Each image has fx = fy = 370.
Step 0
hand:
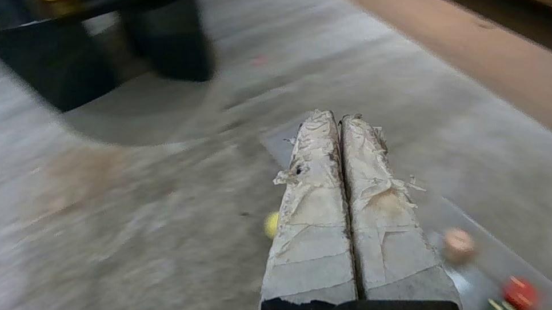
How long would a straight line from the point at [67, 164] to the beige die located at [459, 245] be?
About 1.083m

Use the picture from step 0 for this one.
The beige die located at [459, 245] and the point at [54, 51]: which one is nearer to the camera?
The beige die located at [459, 245]

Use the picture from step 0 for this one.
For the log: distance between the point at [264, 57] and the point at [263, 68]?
About 0.070m

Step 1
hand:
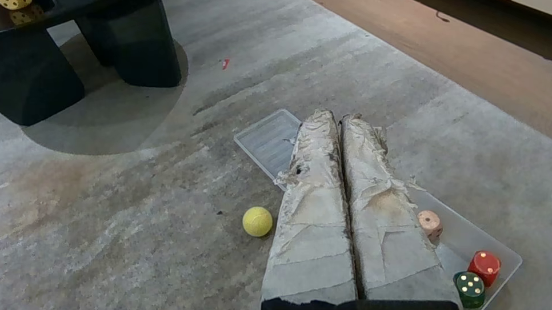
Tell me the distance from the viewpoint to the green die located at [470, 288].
About 0.629m

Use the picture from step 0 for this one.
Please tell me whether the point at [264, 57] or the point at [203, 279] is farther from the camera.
The point at [264, 57]

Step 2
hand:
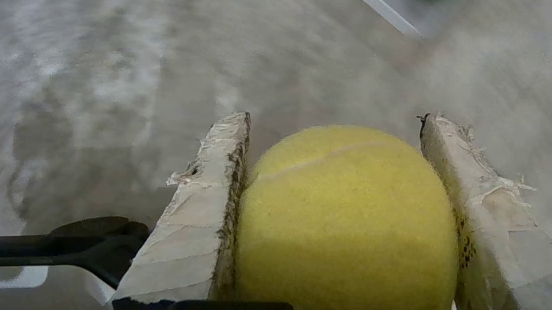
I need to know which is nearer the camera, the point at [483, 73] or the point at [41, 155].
The point at [483, 73]

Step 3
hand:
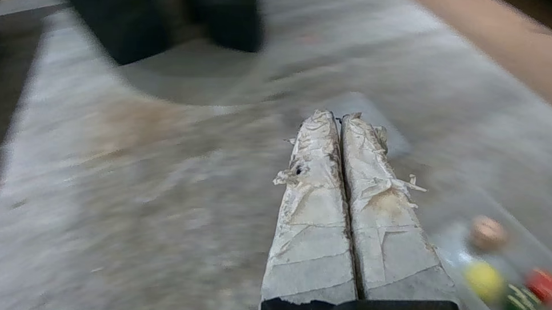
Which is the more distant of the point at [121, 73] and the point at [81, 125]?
The point at [121, 73]

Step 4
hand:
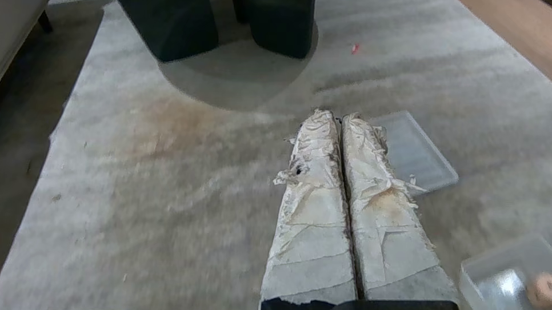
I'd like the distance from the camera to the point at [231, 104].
About 1.162m

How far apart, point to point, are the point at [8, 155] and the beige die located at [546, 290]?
About 1.383m

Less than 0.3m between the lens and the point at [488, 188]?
No

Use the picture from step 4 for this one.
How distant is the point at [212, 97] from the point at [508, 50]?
About 1.014m

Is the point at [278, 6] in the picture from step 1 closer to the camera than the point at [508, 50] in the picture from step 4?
No

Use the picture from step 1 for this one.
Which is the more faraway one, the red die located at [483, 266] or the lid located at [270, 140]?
The lid

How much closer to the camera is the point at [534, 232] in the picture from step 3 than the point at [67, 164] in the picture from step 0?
0.398m

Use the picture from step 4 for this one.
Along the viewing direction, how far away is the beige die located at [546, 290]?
About 0.614m

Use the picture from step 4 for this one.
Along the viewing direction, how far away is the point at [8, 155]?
About 1.132m

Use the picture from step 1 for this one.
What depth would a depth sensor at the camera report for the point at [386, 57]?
About 1.240m

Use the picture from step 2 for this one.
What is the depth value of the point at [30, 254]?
About 0.383m

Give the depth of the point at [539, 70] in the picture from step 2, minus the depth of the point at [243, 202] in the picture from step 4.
-0.420m

